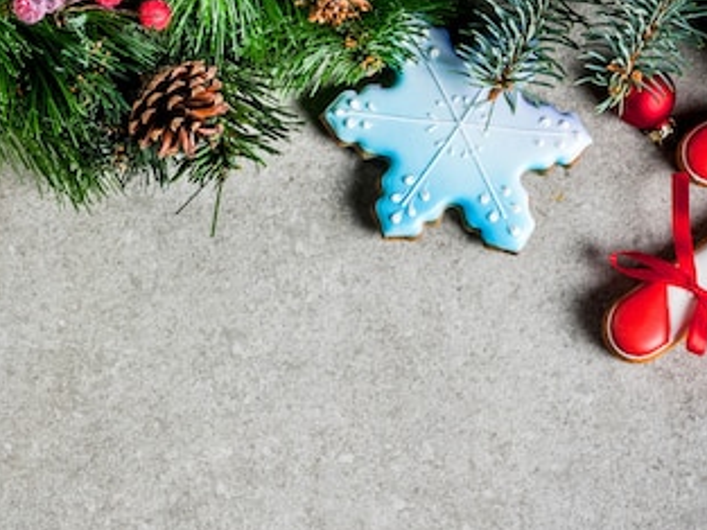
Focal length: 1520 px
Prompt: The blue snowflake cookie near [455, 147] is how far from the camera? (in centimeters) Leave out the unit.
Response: 51.7

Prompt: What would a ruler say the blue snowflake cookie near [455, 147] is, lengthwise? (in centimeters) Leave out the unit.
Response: 8.5

